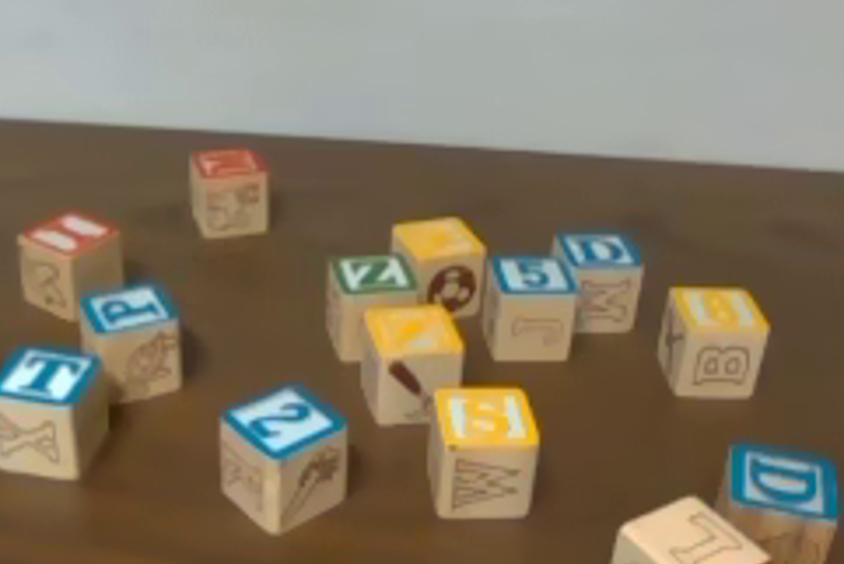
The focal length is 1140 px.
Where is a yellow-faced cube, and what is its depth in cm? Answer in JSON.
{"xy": [716, 320], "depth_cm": 40.7}
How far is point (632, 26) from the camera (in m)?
0.576
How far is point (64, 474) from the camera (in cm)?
37.0
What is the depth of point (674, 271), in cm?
50.5
